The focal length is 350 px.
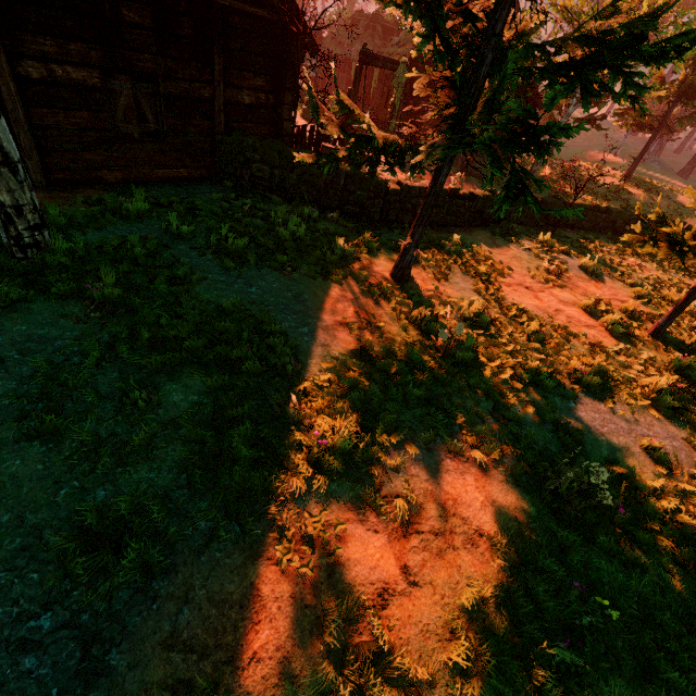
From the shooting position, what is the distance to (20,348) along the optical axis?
13.4ft

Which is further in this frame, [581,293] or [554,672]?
[581,293]

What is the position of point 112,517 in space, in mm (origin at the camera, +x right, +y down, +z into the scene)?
(-2002, 1438, 2959)

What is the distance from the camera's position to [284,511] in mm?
3480

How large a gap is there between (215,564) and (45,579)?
3.99 feet

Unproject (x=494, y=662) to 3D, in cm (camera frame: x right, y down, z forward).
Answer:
(128, 276, 305)

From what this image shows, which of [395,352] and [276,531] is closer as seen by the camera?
[276,531]

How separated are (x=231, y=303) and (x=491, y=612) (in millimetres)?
5020

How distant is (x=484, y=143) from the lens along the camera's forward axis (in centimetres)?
374

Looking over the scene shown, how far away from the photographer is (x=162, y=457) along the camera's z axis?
351cm

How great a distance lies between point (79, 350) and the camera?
420 cm

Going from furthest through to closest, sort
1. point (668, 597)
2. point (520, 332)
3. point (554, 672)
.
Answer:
point (520, 332)
point (668, 597)
point (554, 672)

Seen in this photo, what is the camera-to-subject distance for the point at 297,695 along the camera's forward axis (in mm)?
2631

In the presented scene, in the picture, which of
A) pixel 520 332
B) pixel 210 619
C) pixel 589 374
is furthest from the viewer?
pixel 520 332

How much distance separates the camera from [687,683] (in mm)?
3355

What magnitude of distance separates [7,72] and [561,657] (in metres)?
11.3

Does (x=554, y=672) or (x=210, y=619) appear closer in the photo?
(x=210, y=619)

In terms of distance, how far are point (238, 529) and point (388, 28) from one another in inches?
1535

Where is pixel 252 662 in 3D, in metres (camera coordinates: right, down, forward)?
(-0.73, 2.41, 2.67)

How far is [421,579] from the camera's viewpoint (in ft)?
11.2

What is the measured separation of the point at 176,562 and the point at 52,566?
34.7 inches

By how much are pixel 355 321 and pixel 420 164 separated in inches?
109

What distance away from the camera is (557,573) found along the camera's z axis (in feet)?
12.2
